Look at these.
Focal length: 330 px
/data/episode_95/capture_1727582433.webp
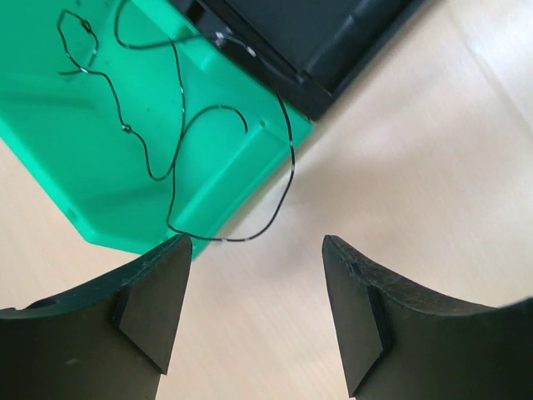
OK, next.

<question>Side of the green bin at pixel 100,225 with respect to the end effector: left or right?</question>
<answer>left</answer>
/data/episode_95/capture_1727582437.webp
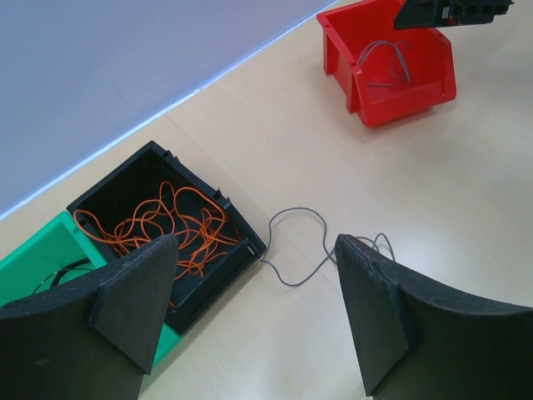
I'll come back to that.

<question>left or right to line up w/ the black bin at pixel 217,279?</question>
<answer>left</answer>
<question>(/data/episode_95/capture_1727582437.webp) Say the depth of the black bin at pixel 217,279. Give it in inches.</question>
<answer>12.7 inches</answer>
